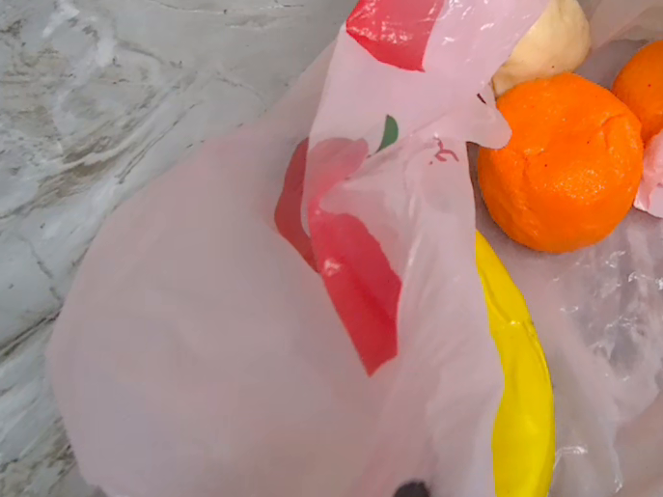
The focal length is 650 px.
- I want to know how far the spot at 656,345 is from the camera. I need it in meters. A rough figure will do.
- Approx. 0.26 meters.
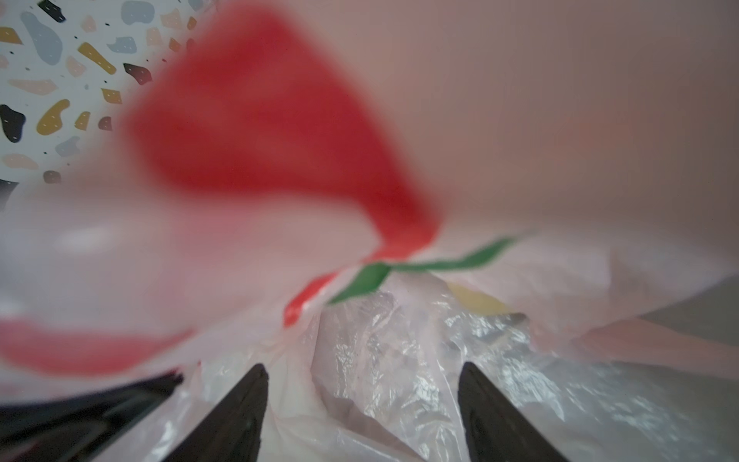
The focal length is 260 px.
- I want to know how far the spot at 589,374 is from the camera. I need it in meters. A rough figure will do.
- Approx. 0.14 meters.
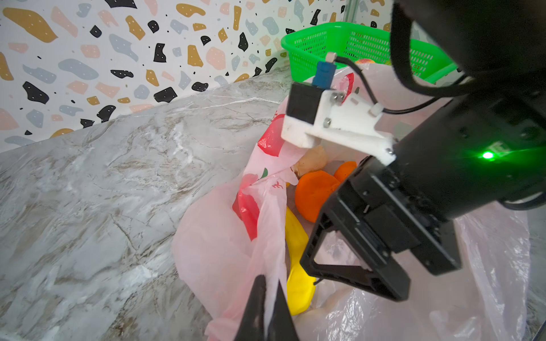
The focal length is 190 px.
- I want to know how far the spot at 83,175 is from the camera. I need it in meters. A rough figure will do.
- Approx. 0.37 meters.
